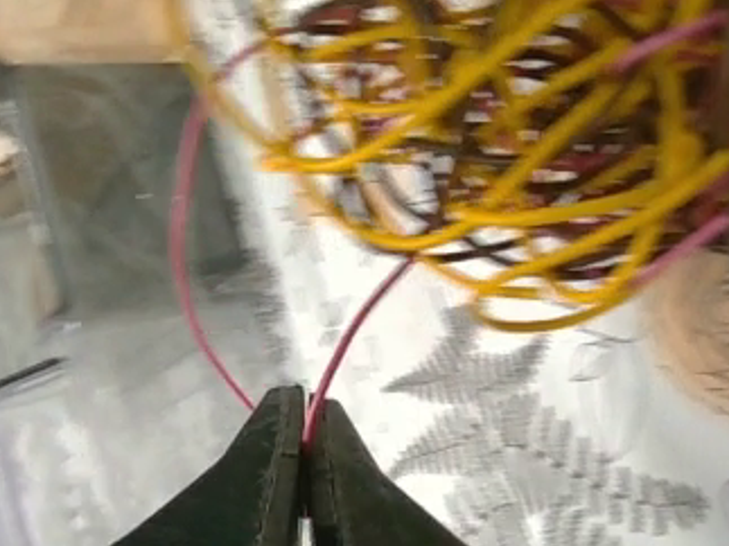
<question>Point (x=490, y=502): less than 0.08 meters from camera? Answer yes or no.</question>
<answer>no</answer>
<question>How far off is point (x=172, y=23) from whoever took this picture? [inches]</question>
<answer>About 11.5 inches.</answer>
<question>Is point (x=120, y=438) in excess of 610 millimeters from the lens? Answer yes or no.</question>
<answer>no</answer>
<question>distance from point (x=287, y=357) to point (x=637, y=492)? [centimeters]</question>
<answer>Approximately 13.0 centimeters.</answer>
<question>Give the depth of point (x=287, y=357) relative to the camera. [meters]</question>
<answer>Looks like 0.277 meters.</answer>
